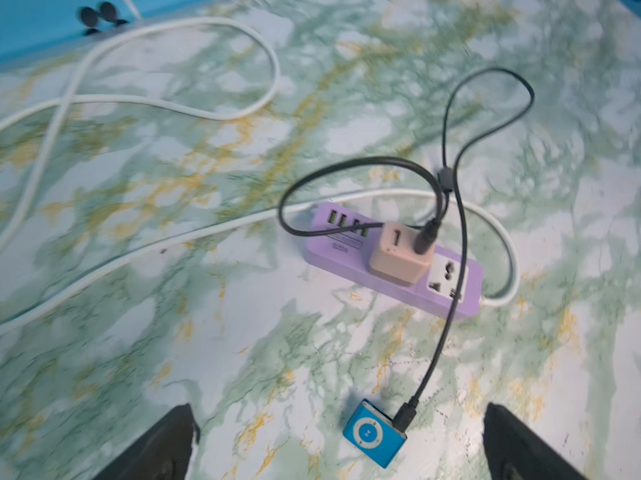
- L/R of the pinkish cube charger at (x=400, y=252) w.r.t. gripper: right
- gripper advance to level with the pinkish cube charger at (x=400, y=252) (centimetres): 13
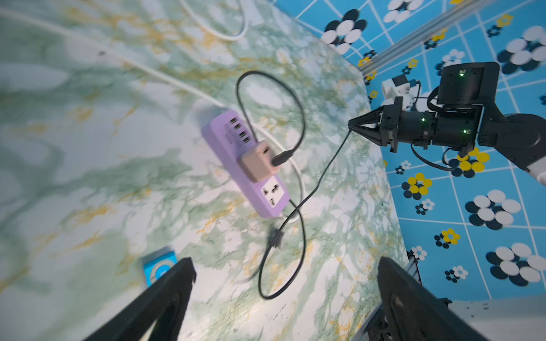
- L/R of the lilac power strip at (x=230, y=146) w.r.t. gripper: left
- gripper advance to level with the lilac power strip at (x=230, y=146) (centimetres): 18
